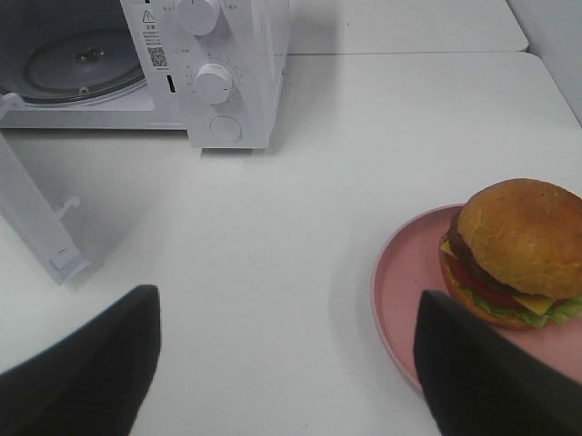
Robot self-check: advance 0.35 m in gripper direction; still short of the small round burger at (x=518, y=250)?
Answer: no
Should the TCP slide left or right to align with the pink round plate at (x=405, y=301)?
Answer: right
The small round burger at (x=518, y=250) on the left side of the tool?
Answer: no
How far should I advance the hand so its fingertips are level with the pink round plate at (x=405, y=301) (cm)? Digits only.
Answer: 22.7
